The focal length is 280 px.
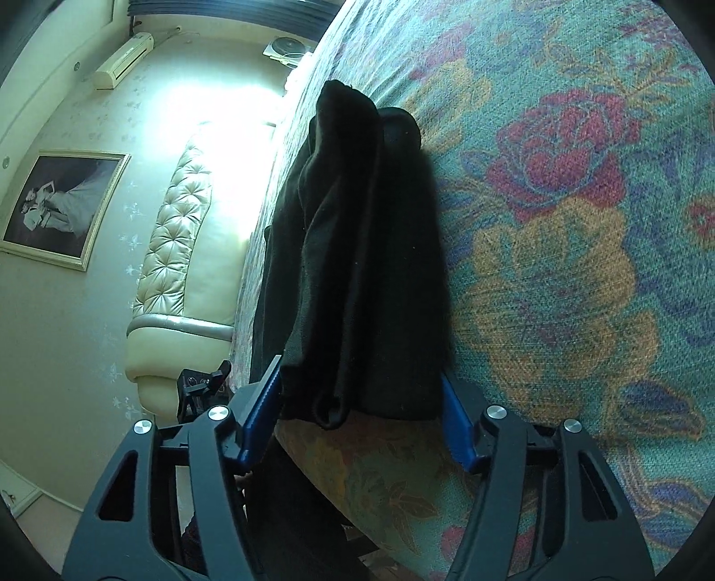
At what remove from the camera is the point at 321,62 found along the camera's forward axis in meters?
0.701

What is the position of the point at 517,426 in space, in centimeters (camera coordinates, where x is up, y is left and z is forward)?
(-4.2, -4.9, 6.8)

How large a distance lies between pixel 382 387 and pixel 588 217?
0.108 meters

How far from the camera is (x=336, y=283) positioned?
128 mm

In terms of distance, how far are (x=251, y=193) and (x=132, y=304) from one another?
3.386 ft

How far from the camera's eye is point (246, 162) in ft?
4.875

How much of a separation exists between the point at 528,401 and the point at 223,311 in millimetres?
1363

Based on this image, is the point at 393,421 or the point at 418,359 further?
the point at 393,421

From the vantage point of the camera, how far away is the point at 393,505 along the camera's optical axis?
0.430 feet

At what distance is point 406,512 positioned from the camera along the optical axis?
0.394 feet

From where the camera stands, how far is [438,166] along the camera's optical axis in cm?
15.1

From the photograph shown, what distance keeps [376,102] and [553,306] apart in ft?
0.874

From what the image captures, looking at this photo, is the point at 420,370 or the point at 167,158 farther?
the point at 167,158

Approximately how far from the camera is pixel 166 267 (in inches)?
46.98

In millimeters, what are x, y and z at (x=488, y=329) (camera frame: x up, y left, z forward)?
(-16, -54, 108)

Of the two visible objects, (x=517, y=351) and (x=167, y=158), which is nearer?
(x=517, y=351)

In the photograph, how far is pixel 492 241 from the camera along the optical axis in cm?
11.3
